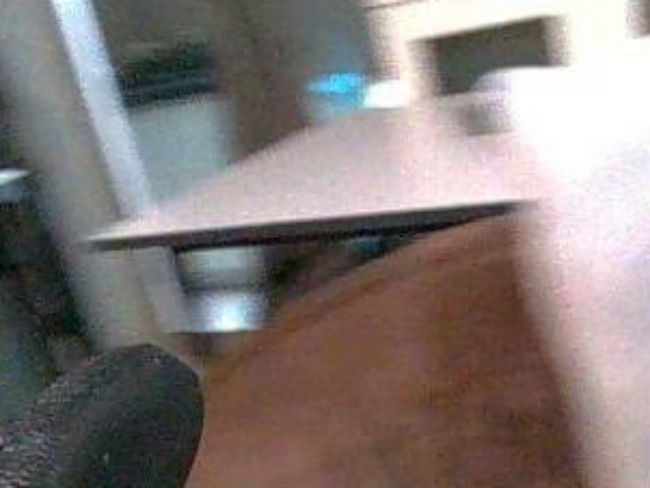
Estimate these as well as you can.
1. Can you measure the spot at pixel (206,221) to the spot at pixel (152,439), in meters? Answer in JSON.
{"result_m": 0.883}
2. distance camera the spot at pixel (152,439)
Measure in meters. Answer in JSON.
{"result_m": 0.083}
3. How distant is the spot at pixel (344,445) from the spot at pixel (188,441), in meters? Answer in JSON.
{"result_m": 0.563}
4. I need to know: is the spot at pixel (344,445) over 0.28 m from the camera? Answer in JSON.
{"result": true}
5. What depth would a depth sensor at the camera report for the spot at pixel (188,441), in meters? Answer in JSON.
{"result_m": 0.096}
